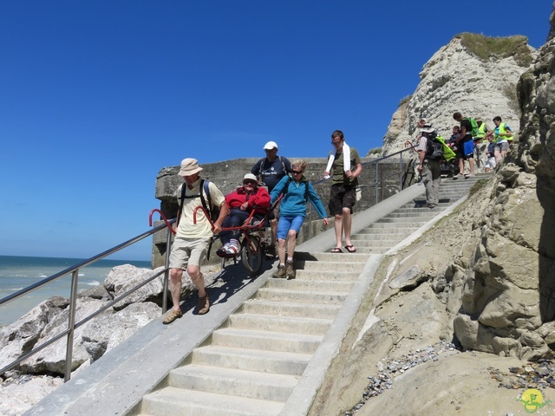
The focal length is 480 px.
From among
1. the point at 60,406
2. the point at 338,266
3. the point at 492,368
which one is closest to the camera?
the point at 492,368

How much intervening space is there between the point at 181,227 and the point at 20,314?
13.6m

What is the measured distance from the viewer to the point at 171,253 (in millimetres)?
5191

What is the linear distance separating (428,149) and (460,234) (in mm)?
4168

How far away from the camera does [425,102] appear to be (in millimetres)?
23781

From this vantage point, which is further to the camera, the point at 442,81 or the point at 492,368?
the point at 442,81

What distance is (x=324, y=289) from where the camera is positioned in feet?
18.4

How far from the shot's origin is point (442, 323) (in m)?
3.88

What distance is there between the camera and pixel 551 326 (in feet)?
9.50

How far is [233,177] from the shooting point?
11.2 m

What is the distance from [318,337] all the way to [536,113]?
2.66m

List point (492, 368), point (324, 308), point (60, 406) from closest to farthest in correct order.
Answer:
point (492, 368) < point (60, 406) < point (324, 308)

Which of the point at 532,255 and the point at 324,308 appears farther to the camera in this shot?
the point at 324,308

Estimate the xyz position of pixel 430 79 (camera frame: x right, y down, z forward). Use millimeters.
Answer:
(7553, -6354, 23922)

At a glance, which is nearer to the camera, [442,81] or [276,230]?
[276,230]

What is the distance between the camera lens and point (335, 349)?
4.11 metres

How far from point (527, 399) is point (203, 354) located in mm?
2837

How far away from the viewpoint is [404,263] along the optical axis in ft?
17.2

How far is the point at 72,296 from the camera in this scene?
4578mm

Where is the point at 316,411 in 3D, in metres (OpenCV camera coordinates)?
(0.28, 1.47, 3.50)

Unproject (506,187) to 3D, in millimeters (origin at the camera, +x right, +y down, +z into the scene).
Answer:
(1698, -151, 3604)

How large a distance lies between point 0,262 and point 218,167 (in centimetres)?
8035

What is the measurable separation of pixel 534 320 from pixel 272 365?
2.17 meters
